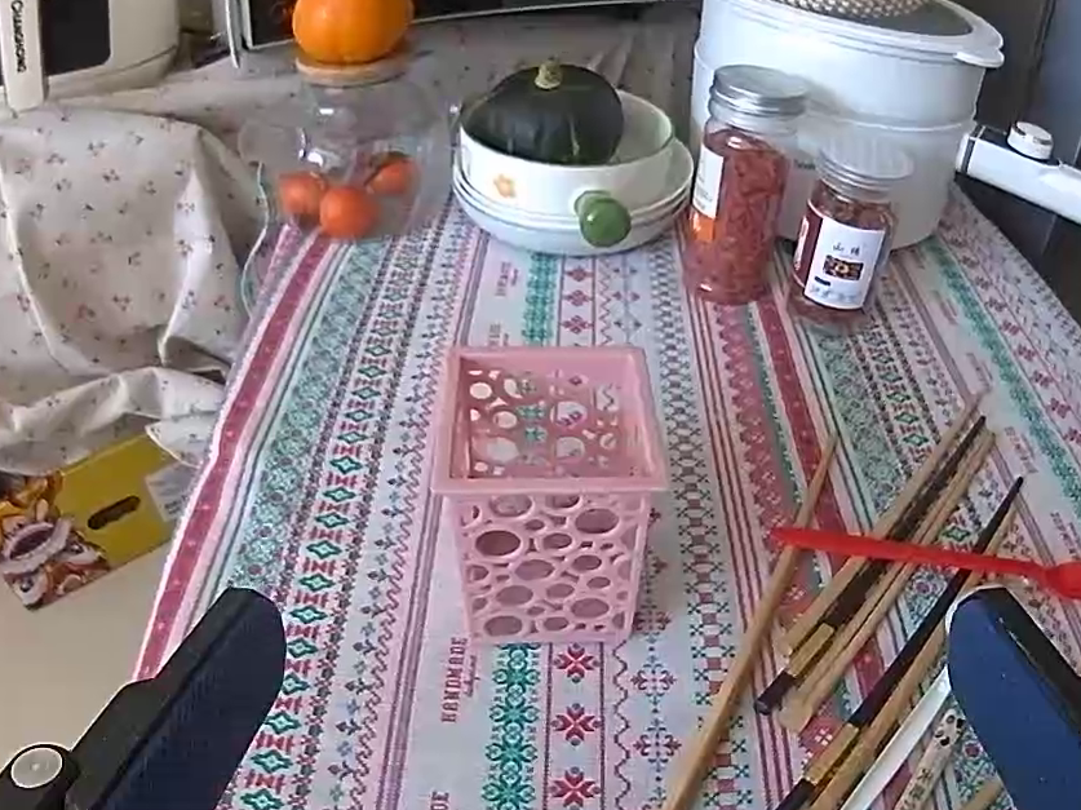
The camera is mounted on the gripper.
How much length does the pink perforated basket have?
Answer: Approx. 118 mm
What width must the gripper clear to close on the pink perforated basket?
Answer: Approx. 72 mm
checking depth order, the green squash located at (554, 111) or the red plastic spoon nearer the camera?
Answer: The red plastic spoon
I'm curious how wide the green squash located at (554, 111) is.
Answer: Approx. 100 mm
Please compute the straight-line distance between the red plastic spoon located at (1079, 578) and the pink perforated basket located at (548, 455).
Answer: Approx. 274 mm
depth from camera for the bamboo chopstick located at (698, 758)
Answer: Approx. 270 mm
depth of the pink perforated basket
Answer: Approx. 335 mm
